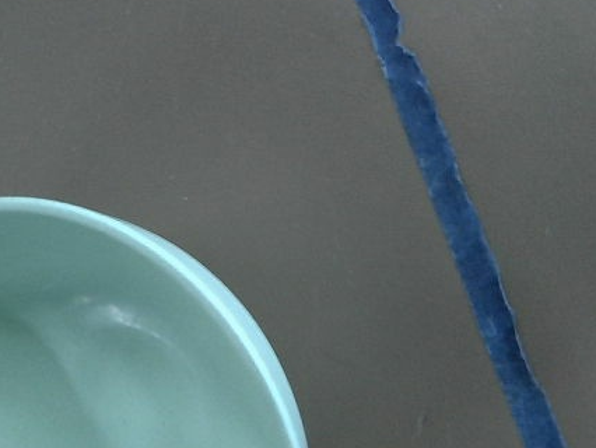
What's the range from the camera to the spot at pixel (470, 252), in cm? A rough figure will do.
18 cm.

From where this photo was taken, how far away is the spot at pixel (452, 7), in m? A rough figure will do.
0.18 m.

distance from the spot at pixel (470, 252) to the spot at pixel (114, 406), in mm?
112 mm.

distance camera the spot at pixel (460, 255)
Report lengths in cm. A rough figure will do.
18 cm.

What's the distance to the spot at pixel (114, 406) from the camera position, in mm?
191 mm.

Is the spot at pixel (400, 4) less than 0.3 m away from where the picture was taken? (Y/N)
Y.

